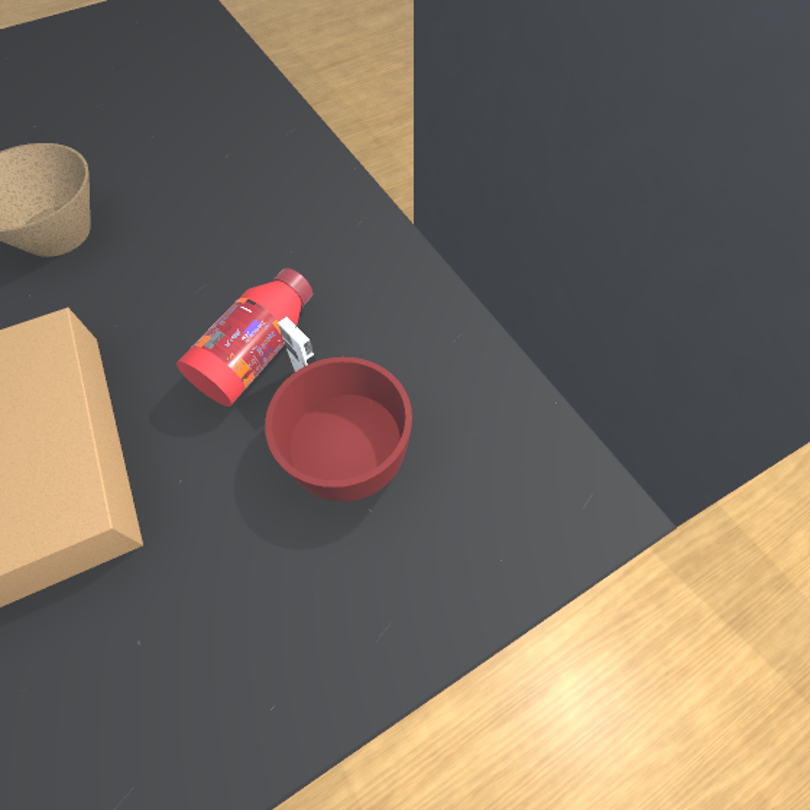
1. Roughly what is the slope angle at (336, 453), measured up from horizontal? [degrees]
0
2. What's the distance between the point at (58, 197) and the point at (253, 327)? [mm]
277
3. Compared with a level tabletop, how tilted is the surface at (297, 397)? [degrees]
84
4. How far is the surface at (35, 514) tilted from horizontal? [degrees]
0
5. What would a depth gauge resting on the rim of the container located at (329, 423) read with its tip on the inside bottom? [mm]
37
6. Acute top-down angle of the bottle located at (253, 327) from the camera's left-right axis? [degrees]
59
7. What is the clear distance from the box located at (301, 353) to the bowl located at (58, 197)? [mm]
222
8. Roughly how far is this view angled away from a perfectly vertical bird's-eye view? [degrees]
29
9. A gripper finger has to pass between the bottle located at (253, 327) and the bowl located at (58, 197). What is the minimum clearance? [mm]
166
